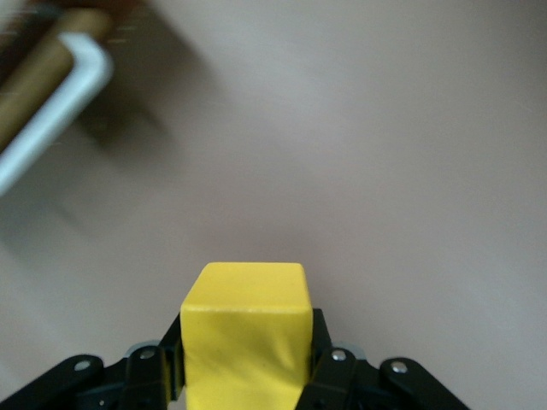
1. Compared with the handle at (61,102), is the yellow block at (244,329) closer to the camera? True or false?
True
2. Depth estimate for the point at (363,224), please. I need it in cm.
~38.9 cm
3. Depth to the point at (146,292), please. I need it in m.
~0.421 m
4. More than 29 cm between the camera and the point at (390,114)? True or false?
True
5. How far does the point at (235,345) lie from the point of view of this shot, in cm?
~12.4 cm
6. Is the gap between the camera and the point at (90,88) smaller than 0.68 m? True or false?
True
